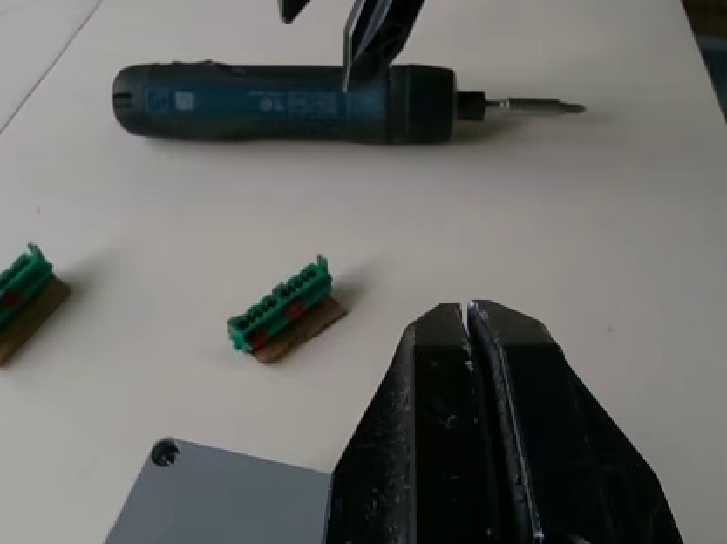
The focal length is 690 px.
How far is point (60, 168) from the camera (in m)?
0.345
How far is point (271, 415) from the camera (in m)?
0.252
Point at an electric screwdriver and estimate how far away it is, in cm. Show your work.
Location: (197, 102)
Edge pixels: (112, 99), (581, 107)
Size in pixels = sqrt((581 - 112)^2 + (107 - 99)^2) = 469 px
Physical size ≈ 24.1 cm
Depth = focal length * physical size / size in pixels = 690 * 24.1 / 469 = 35.5 cm
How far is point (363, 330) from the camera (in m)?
0.276
